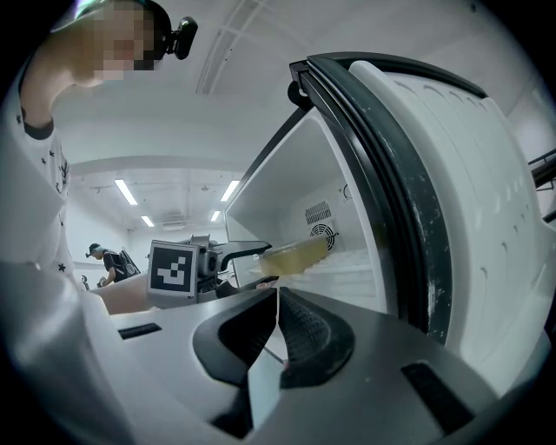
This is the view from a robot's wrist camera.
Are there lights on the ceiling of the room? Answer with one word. Yes
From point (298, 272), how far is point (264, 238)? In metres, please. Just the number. 0.248
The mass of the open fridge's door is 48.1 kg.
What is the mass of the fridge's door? 48.1 kg
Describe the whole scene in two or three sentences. A gripper with dark, textured fingers points toward an open white fridge or freezer that has something yellowish inside. A person wearing a head strap stands on the left, near a second device carrying a black-and-white square marker. Behind them is a bright white room with ceiling lights and another person in the background.
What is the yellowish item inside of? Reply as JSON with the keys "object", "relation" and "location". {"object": "yellowish item", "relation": "in", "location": "white fridge compartment"}
